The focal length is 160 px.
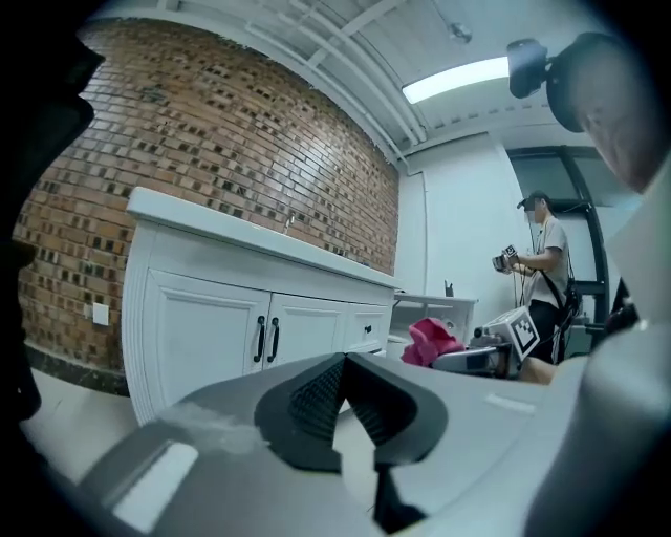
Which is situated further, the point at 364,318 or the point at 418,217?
the point at 418,217

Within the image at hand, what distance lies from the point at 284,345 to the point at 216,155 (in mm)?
964

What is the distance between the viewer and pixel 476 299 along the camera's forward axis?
2.373 feet

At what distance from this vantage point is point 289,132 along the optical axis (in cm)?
86.9

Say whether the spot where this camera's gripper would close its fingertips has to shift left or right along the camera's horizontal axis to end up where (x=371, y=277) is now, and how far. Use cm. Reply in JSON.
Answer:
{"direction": "right", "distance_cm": 11.6}

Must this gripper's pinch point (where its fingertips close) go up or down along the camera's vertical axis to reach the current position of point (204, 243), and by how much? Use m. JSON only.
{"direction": "up", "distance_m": 0.113}

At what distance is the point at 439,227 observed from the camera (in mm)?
1539

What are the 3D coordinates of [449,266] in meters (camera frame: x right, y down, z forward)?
(1.087, -0.044, 1.403)

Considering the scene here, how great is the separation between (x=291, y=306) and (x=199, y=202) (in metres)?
0.692

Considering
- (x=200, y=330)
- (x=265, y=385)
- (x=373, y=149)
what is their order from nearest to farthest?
1. (x=265, y=385)
2. (x=200, y=330)
3. (x=373, y=149)

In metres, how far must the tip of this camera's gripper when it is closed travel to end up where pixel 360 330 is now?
0.562

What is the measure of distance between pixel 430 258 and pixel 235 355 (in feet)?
5.783

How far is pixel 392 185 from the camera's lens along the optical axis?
6.121ft

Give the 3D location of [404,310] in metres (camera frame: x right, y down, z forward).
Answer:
(0.647, 0.404, 1.520)

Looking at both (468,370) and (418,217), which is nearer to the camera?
(468,370)

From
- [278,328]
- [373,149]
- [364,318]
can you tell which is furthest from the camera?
[373,149]

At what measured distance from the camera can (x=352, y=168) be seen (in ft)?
4.333

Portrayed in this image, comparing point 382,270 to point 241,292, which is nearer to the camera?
point 241,292

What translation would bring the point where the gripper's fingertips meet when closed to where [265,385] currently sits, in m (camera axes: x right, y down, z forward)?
(-0.043, 0.000, -0.050)

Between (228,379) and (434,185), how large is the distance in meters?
2.391

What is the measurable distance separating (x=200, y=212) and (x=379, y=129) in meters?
2.133

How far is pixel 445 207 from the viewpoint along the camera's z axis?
60.29 inches

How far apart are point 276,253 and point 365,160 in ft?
5.338

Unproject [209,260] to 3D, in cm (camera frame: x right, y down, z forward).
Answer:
(-28.4, -2.3, 28.5)

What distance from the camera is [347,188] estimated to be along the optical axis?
126.9 cm

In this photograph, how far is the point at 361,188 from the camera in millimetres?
1402

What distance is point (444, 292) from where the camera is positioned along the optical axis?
139.2 centimetres
